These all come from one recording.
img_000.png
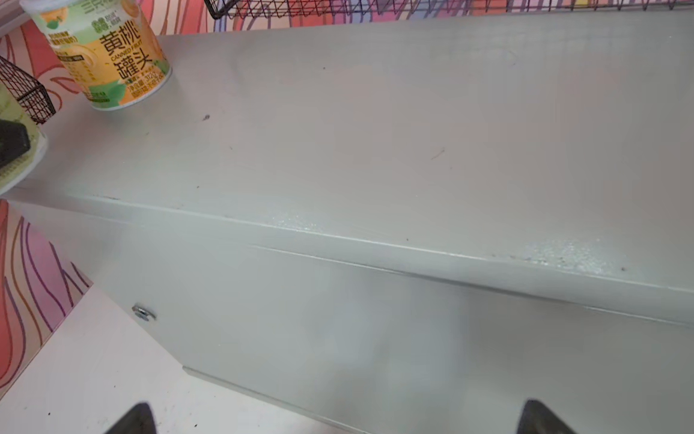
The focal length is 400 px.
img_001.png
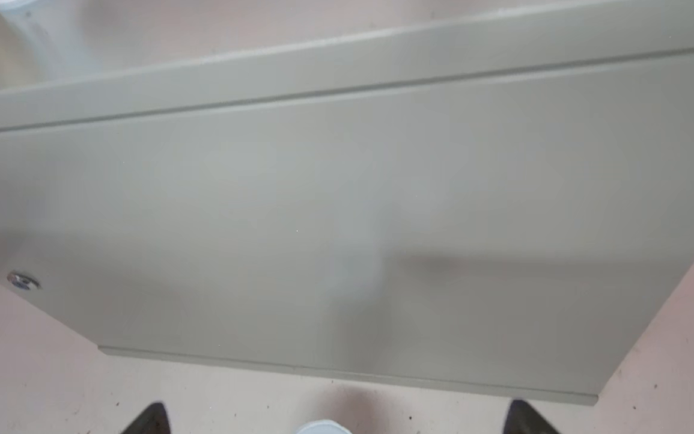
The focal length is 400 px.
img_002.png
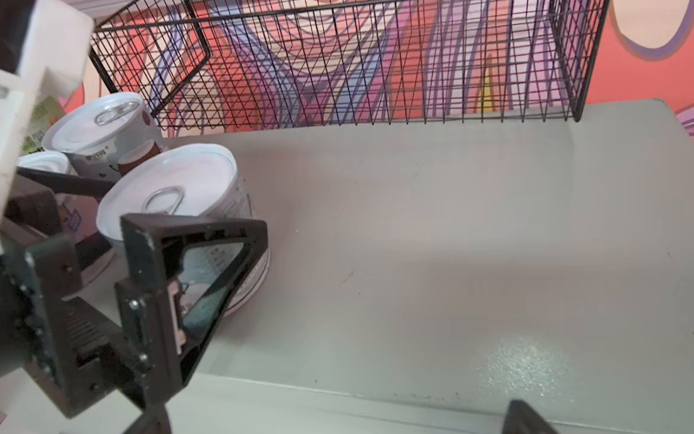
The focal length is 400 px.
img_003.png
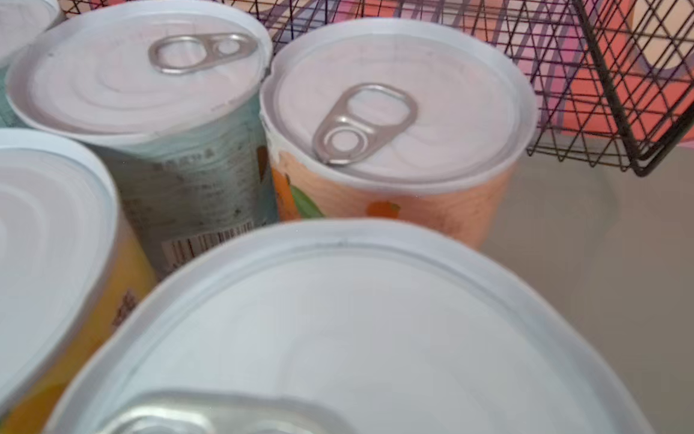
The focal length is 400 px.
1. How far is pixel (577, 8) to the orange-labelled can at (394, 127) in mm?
About 220 millimetres.
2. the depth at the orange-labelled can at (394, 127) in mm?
Roughly 104 millimetres from the viewpoint.
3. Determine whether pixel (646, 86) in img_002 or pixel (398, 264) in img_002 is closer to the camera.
Looks like pixel (398, 264) in img_002.
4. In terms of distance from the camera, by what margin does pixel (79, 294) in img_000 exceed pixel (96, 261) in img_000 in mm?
by 403 millimetres
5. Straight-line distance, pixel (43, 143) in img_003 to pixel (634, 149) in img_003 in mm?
Looks like 211 millimetres.
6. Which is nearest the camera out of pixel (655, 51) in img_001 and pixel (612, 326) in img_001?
Pixel (655, 51) in img_001.
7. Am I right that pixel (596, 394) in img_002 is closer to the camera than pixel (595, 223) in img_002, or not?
yes
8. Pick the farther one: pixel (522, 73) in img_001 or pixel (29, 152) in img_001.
pixel (29, 152) in img_001
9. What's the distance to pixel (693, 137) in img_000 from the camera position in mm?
About 189 millimetres.
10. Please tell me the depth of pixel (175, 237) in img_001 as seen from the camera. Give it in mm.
Roughly 254 millimetres from the viewpoint.
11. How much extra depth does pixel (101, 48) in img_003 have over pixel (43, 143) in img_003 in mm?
Pixel (101, 48) in img_003 sits 30 millimetres further back.
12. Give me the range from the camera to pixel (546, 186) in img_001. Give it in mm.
Roughly 175 millimetres from the viewpoint.
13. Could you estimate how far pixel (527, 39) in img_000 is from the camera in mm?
I'd estimate 263 millimetres.
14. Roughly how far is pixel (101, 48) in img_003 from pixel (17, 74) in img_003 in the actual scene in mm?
It comes to 24 millimetres.
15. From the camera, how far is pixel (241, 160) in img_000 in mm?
Estimated at 247 millimetres.
